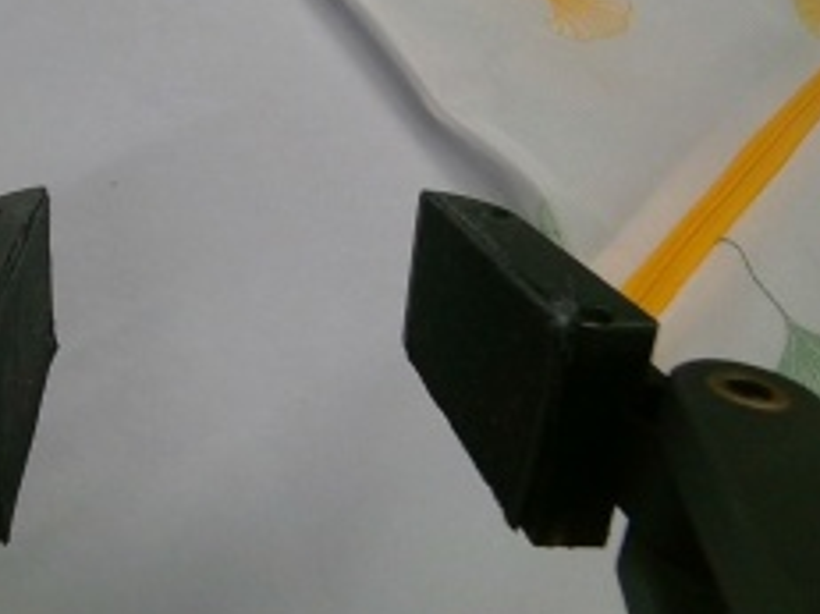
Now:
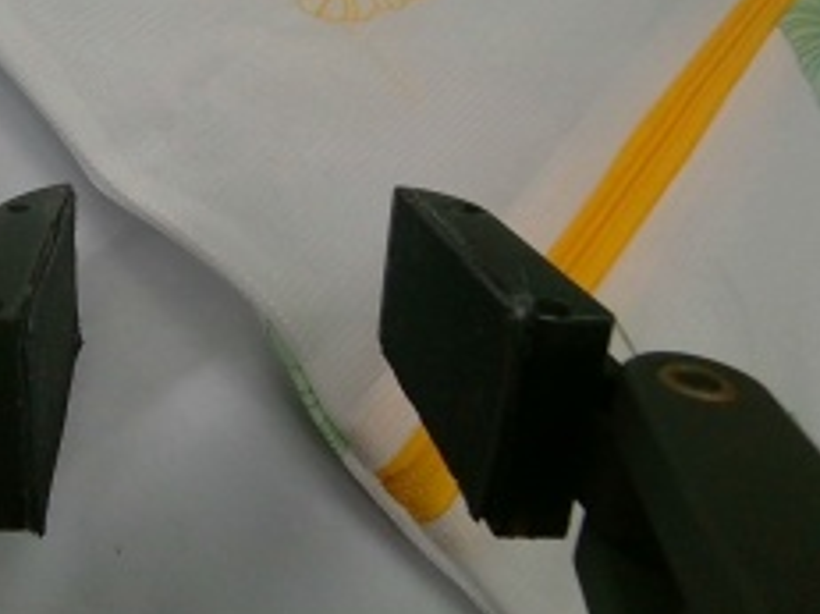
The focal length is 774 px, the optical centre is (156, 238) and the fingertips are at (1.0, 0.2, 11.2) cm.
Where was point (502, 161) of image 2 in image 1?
[663, 146]
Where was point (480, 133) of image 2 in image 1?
[651, 126]
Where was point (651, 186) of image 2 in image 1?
[756, 182]
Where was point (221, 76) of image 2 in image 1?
[503, 60]
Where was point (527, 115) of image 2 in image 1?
[679, 120]
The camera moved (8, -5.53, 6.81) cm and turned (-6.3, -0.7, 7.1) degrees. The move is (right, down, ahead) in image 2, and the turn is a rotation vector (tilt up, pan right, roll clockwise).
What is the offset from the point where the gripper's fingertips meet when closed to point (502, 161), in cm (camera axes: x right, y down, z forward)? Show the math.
Match in image 1: (663, 146)
Lens distortion: small
Without the rotation = (663, 146) rotated by (6.3, 0.7, -7.1) degrees = (668, -8)
Shift in y = -8 − 161 = -169 px
Pixels from centre = -8 − 238 = -246 px
Depth = (focal length × move down − pixels from centre × move ahead) / shift = (774 × (-5.53) − (-246) × 6.81) / (-169) = (-4280.22 − (-1675.26)) / (-169) = -2604.96 / (-169) = 15.4 cm
Right of the camera = (x − centre x) × depth / focal length = (502 − 156) × 15.4 / 774 = 6.9 cm
Down from the camera = (y − centre y) × depth / focal length = (161 − 238) × 15.4 / 774 = -1.5 cm
From the fingertips = (right, down, depth) − fingertips = (6.9, -1.5, 15.4) − (1.0, 0.2, 11.2) = (5.9, -1.7, 4.2) cm
If I closed now, would that point be between the fingertips? no
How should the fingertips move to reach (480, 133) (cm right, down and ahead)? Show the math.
Match in image 1: (651, 126)
Lens distortion: small
Without the rotation = (651, 126) rotated by (6.3, 0.7, -7.1) degrees = (654, -28)
Shift in x = 654 − 480 = 174 px
Pixels from centre = 654 − 156 = 498 px
Depth = (focal length × move right − pixels from centre × move ahead) / shift = (774 × 8 − 498 × 6.81) / 174 = (6192 − 3391.38) / 174 = 2800.62 / 174 = 16.1 cm
Right of the camera = (x − centre x) × depth / focal length = (480 − 156) × 16.1 / 774 = 6.7 cm
Down from the camera = (y − centre y) × depth / focal length = (133 − 238) × 16.1 / 774 = -2.2 cm
From the fingertips = (right, down, depth) − fingertips = (6.7, -2.2, 16.1) − (1.0, 0.2, 11.2) = (5.7, -2.4, 4.9) cm
If I closed now, would that point be between the fingertips? no
